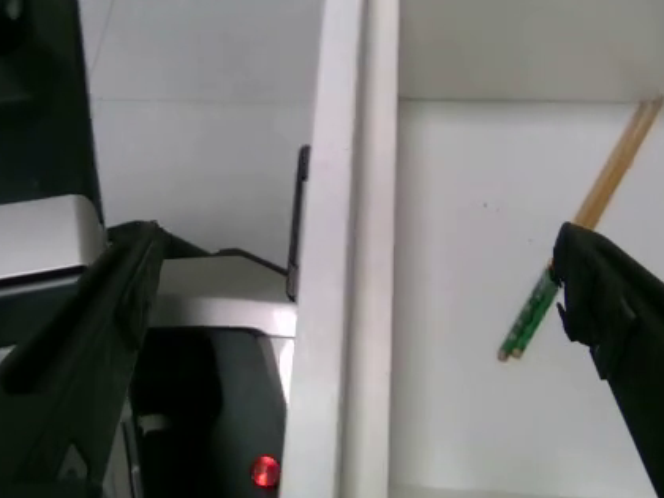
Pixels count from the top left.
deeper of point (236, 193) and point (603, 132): point (236, 193)
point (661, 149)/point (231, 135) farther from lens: point (231, 135)
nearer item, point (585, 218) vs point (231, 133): point (585, 218)
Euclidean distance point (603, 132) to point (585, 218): 7.6 cm
